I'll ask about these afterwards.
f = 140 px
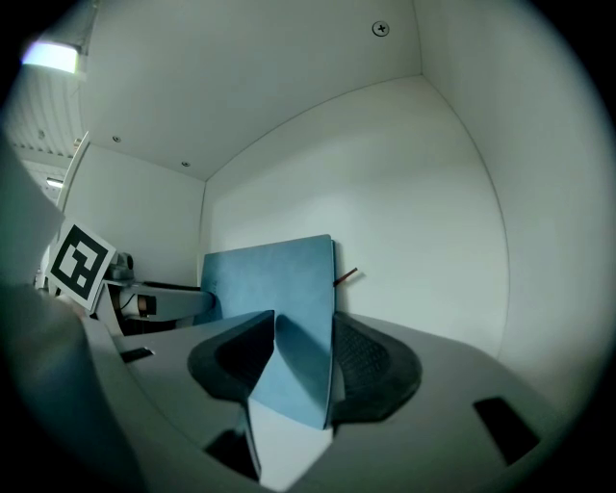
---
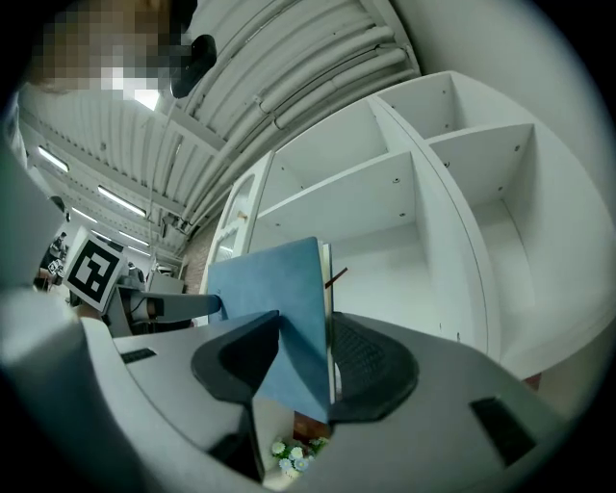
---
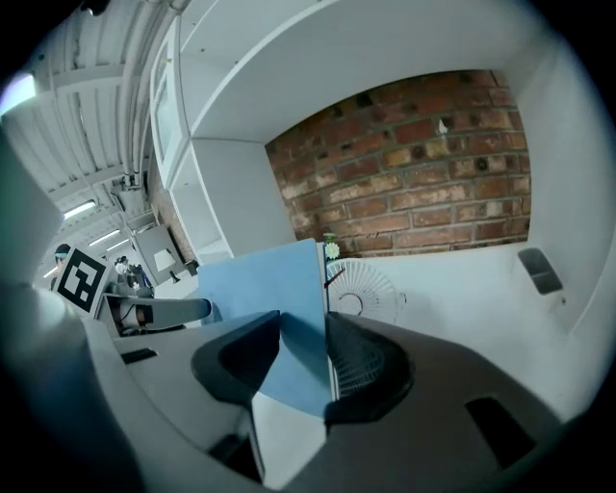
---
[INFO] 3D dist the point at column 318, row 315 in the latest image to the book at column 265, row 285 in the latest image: 4.7 cm.
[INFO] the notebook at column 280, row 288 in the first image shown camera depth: 10.7 cm.
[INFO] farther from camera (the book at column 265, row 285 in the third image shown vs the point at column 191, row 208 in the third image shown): The point at column 191, row 208 in the third image shown.
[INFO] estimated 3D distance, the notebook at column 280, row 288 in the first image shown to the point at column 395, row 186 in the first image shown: 11.0 cm.
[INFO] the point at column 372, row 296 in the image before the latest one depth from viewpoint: 35.8 cm.
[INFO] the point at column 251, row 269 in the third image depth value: 11.8 cm.
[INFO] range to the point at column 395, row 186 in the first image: 8.6 cm.
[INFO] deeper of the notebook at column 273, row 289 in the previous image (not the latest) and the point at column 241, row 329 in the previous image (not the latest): The notebook at column 273, row 289 in the previous image (not the latest).
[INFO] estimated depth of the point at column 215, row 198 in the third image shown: 26.4 cm.
